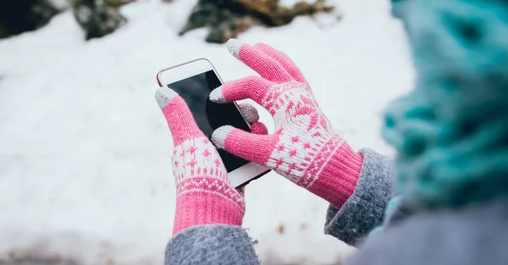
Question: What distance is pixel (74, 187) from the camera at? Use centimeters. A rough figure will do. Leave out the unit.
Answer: 62

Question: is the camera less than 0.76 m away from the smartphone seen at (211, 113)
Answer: Yes.

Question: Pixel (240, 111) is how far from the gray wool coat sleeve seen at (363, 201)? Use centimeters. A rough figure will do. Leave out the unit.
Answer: 17

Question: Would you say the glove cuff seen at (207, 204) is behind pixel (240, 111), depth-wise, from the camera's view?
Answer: No.

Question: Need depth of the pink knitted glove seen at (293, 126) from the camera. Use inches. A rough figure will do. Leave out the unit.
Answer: 19

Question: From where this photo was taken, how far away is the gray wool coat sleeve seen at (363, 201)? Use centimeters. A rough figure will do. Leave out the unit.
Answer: 45

